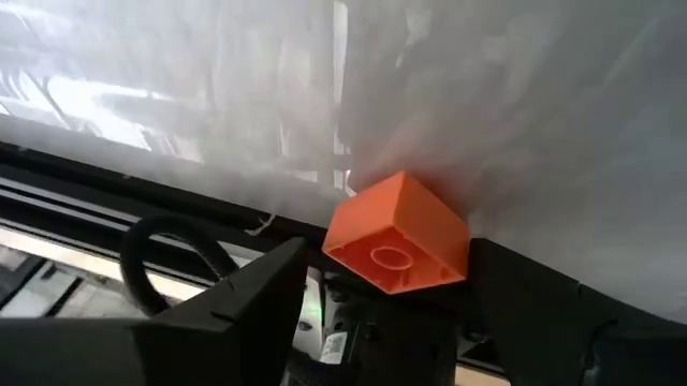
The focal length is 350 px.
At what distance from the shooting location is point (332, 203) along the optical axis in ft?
0.43

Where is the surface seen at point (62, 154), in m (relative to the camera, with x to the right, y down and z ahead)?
(-0.131, -0.019, 0.159)

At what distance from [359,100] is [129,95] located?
81mm

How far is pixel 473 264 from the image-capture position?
0.10 metres

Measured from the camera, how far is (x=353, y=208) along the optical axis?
113 mm

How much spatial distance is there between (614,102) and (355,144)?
64mm

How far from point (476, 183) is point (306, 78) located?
0.190 feet

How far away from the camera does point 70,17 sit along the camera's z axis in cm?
9.8

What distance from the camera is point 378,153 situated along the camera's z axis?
0.11 metres

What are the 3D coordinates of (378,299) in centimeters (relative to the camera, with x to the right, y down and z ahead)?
(1.3, 4.3, 14.3)

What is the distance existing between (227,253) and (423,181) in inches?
3.10

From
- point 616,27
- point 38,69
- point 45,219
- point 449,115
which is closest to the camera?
point 616,27

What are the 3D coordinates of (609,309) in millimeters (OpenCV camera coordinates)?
(48, 20, 62)

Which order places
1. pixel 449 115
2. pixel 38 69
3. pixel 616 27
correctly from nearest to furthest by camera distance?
pixel 616 27 < pixel 449 115 < pixel 38 69

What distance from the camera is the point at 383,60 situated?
83 millimetres

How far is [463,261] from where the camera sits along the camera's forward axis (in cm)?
10.1

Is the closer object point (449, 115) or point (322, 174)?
point (449, 115)

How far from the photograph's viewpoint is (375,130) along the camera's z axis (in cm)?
10.0

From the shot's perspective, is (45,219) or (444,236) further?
(45,219)

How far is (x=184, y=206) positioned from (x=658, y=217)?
6.58 inches

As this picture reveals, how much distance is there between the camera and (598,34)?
0.07m

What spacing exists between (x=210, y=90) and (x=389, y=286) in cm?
8.5

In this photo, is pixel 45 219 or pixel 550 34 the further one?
pixel 45 219
